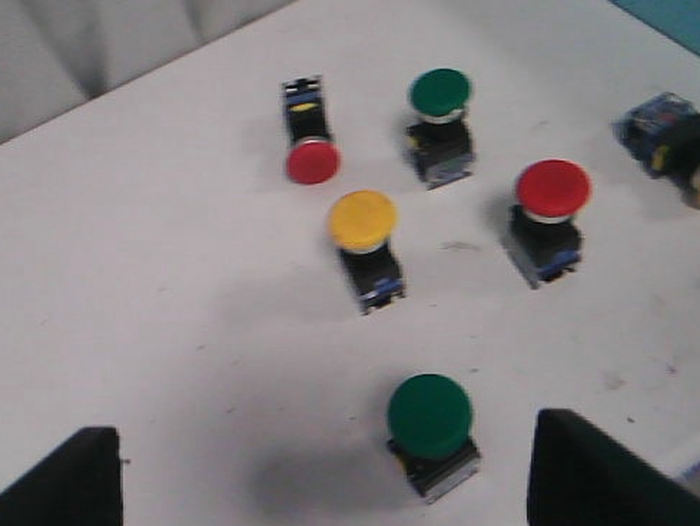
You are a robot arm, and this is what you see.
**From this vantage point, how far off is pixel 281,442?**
Around 389mm

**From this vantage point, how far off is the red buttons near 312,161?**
Around 472mm

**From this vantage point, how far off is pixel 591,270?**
Around 428mm

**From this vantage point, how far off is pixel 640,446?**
Around 367mm

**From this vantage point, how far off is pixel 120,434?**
Around 404mm

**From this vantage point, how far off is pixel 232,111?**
Around 534mm

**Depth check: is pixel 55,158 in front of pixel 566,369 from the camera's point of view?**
No

